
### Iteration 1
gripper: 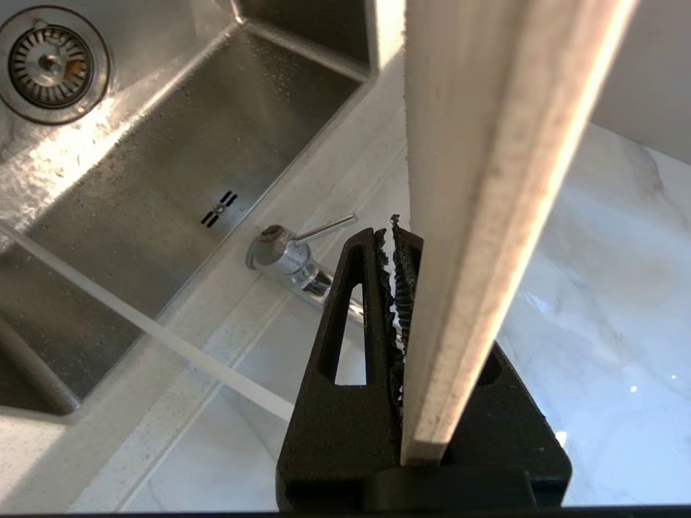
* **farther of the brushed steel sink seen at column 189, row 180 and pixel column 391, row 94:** Pixel column 391, row 94

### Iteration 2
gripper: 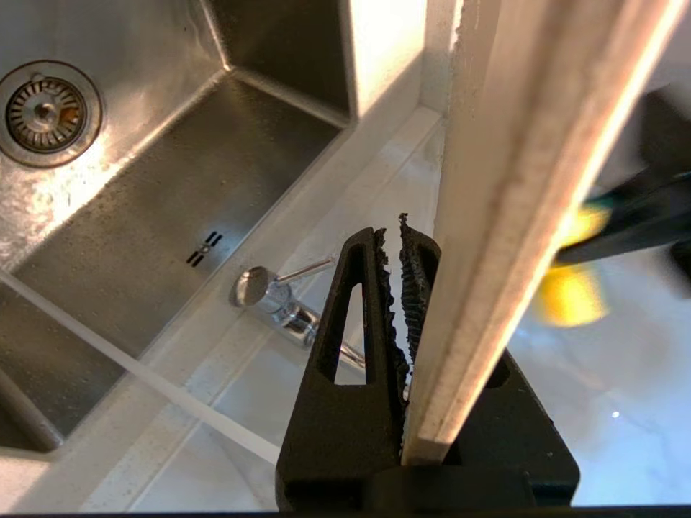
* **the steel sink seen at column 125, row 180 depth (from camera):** 58.1 centimeters
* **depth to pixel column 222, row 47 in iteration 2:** 61.8 centimeters
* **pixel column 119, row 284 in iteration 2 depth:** 52.4 centimeters
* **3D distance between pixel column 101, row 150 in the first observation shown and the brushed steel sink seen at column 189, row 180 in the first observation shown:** 11.4 centimeters
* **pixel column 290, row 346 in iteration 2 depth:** 58.0 centimeters
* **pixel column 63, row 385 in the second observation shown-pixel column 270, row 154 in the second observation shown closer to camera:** Pixel column 63, row 385 in the second observation shown
